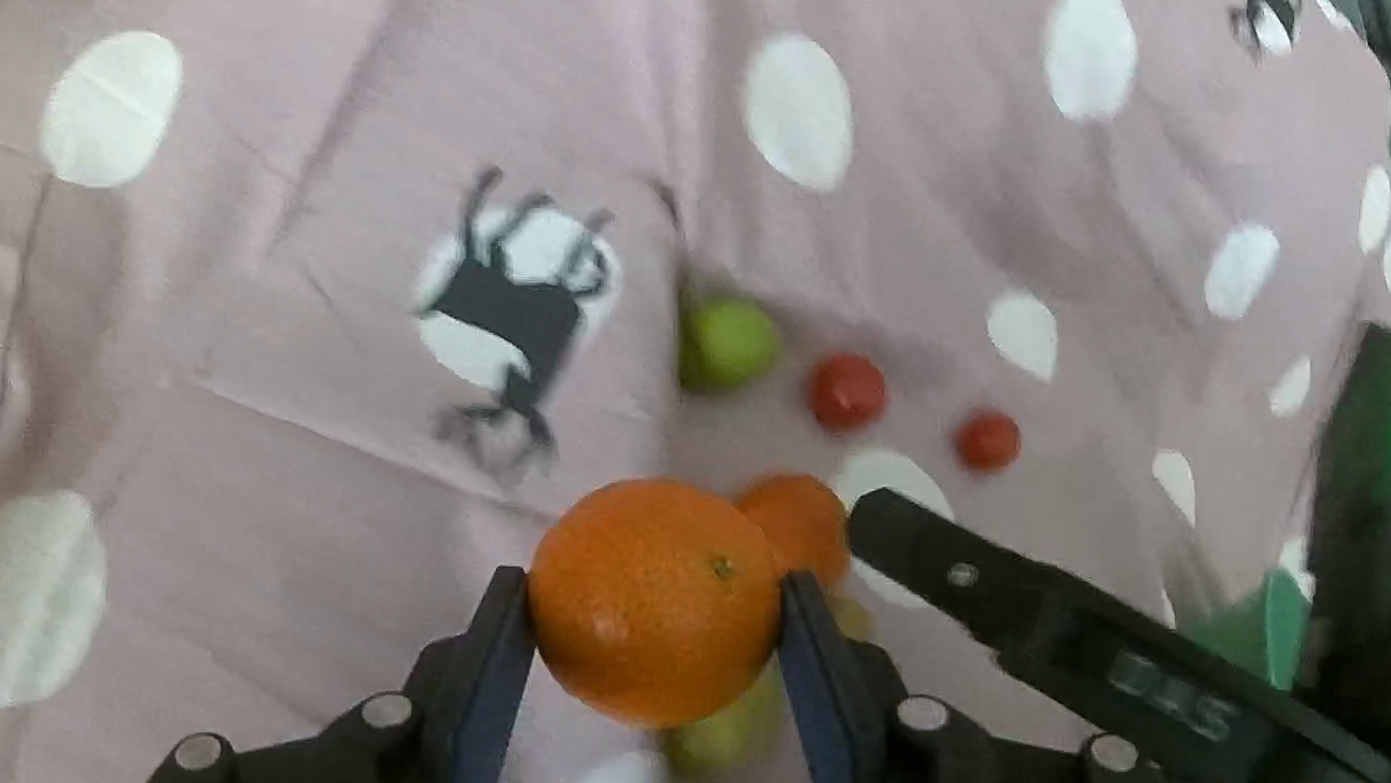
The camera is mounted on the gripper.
Please check if the orange at pixel <657, 600>'s width goes beyond 9 centimetres. Write 1 for yes and 0 for no.
Answer: 0
